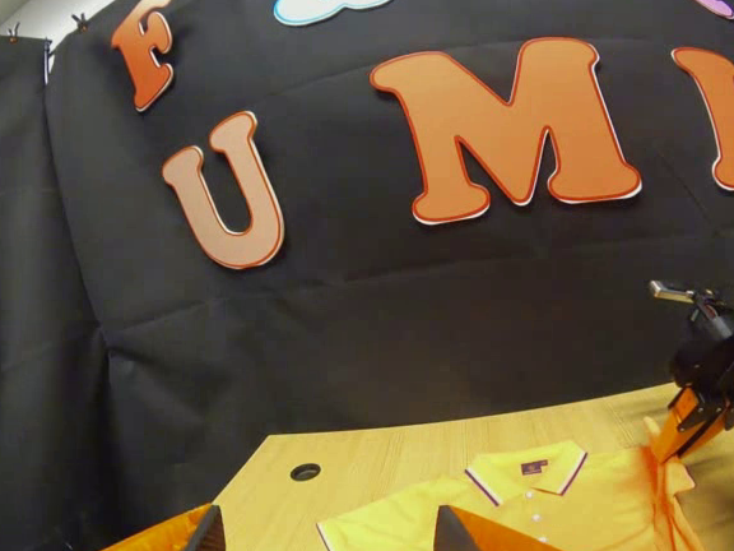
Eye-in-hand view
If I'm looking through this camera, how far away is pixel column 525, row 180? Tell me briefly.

Close to 610 millimeters.

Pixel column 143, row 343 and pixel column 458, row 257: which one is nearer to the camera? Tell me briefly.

Pretty sure it's pixel column 458, row 257.

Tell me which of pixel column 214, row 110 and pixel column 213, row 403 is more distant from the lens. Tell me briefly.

Probably pixel column 213, row 403.

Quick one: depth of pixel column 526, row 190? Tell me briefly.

It's roughly 613 millimeters from the lens.

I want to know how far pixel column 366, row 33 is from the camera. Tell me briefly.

Roughly 617 millimeters.

